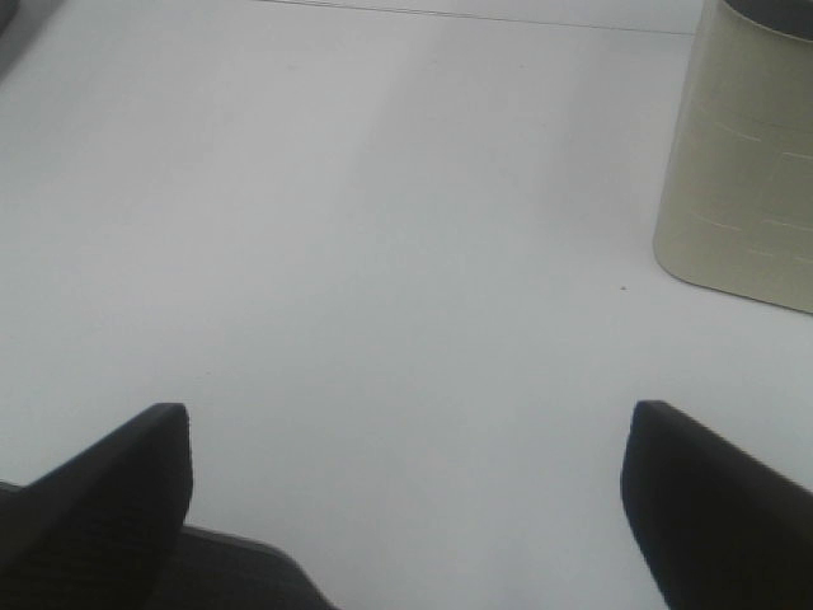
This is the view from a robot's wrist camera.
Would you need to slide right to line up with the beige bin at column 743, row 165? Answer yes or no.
Yes.
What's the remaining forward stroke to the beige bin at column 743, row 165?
25.6 cm along the approach axis.
